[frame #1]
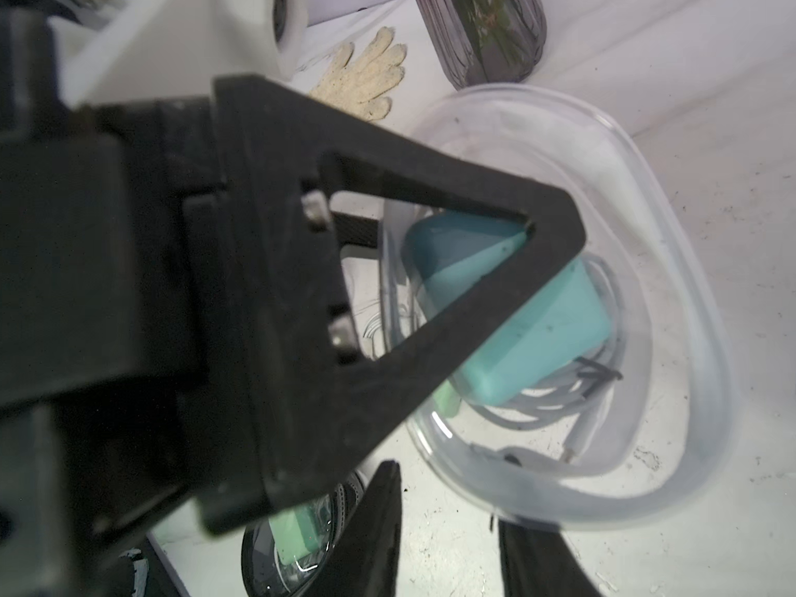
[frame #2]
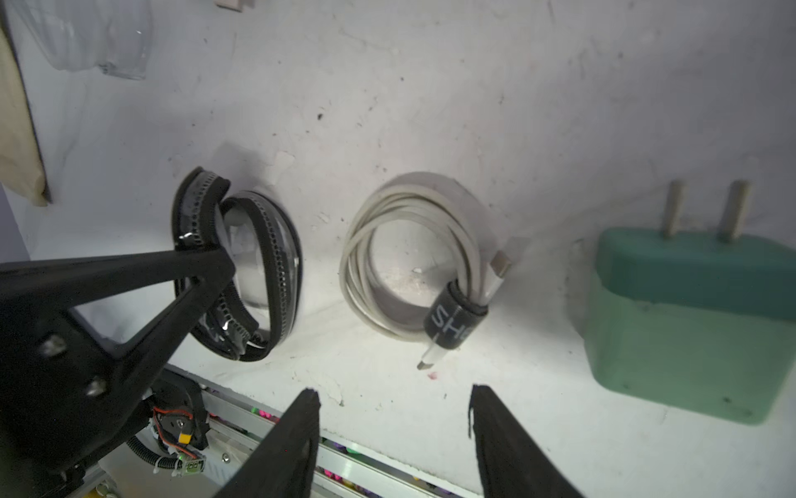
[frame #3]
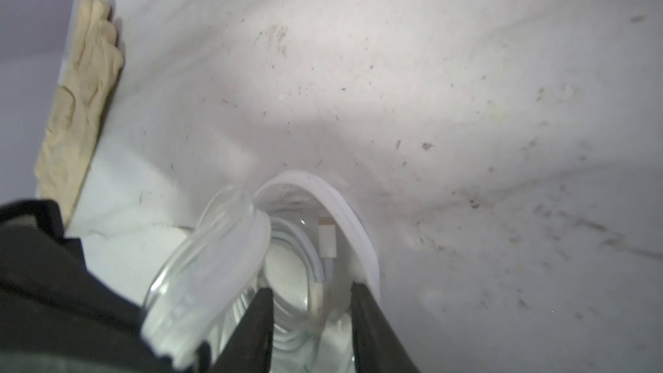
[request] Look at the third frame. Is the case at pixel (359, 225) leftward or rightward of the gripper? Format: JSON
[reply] {"value": "right"}
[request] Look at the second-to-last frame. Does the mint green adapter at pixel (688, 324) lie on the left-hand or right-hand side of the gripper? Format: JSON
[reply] {"value": "right"}
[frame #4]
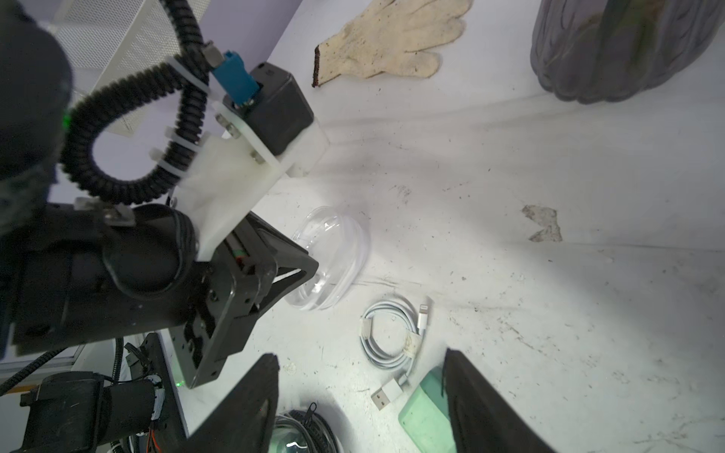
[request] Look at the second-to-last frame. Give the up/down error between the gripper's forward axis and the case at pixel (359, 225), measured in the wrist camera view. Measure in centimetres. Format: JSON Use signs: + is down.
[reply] {"down_cm": -1.6}
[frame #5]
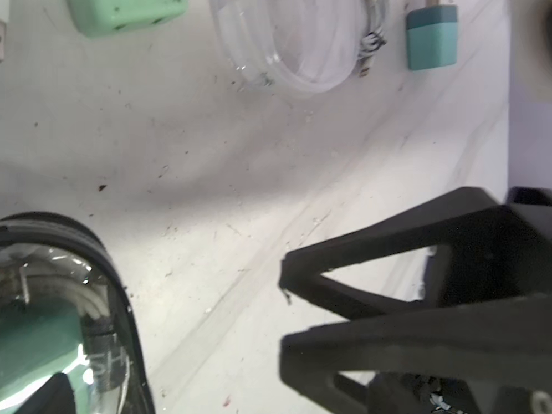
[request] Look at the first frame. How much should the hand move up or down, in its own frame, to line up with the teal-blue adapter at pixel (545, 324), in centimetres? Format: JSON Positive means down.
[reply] {"down_cm": -3.8}
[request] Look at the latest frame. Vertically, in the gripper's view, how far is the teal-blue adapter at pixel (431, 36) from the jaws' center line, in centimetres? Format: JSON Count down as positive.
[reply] {"down_cm": -5.0}
